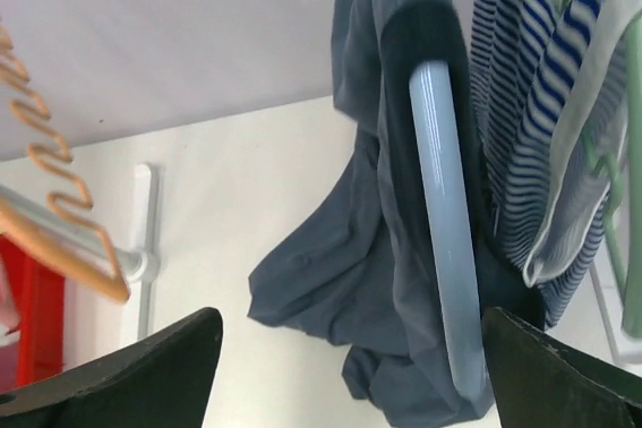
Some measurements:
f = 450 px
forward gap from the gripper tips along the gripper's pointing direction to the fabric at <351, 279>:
0.253 meters.
